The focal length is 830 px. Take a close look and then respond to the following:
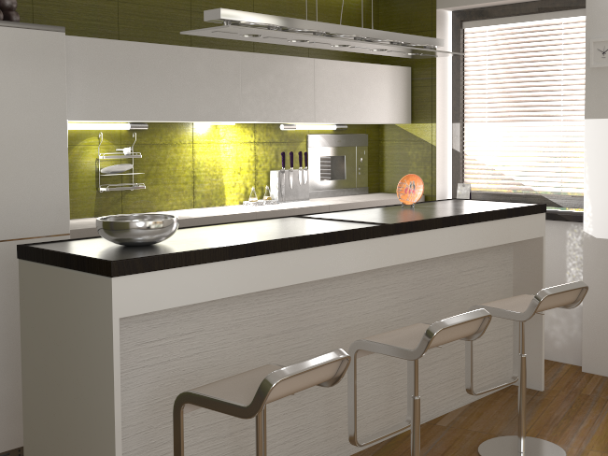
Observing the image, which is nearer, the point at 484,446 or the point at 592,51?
the point at 484,446

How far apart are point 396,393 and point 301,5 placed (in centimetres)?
292

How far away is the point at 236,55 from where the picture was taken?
5027mm

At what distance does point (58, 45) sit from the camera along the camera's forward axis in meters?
4.07

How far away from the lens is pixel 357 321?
404 cm

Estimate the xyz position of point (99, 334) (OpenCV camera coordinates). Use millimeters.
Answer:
(-697, 360, 2902)

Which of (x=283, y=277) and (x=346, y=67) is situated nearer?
(x=283, y=277)

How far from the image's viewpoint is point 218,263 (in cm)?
313

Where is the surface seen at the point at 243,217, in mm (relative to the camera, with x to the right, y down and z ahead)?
(-361, -66, 4994)

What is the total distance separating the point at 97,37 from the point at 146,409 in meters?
2.40

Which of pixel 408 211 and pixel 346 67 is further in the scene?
pixel 346 67

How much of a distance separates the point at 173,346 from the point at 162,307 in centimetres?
35

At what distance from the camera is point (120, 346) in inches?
122

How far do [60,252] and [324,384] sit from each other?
3.49 ft

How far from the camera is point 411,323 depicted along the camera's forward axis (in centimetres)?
435

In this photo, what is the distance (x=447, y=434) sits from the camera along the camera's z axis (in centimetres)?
432

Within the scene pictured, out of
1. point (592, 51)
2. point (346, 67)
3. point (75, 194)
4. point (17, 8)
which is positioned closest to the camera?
point (17, 8)

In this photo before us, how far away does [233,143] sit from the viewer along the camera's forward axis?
5495 mm

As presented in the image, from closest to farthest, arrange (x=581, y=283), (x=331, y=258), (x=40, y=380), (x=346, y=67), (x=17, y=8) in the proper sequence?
(x=40, y=380), (x=331, y=258), (x=581, y=283), (x=17, y=8), (x=346, y=67)

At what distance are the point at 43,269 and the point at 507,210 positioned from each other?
254 centimetres

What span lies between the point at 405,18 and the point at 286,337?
11.2 ft

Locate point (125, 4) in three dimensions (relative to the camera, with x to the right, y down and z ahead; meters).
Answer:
(-1.04, -1.31, 4.84)

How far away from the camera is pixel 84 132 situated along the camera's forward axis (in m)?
4.73
